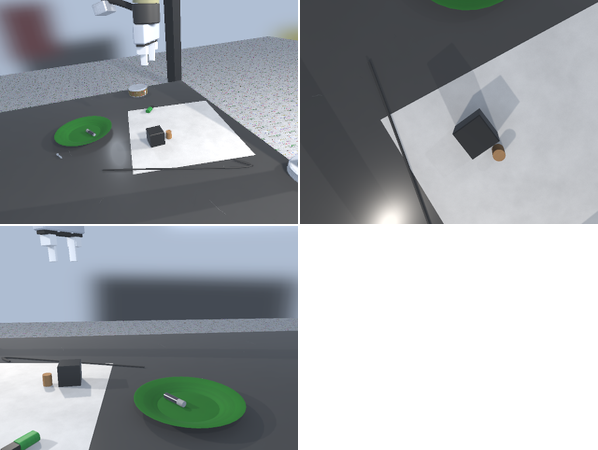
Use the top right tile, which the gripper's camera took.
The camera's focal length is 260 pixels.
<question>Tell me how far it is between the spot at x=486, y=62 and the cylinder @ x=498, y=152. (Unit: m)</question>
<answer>0.120</answer>
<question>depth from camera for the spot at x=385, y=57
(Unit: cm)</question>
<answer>35.1</answer>
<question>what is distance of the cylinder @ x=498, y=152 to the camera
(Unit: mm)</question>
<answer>336</answer>
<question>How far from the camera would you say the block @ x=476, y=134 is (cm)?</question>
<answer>31.4</answer>
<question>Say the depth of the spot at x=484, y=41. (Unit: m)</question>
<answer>0.331</answer>
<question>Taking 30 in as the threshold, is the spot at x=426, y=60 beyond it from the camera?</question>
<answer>Nope</answer>
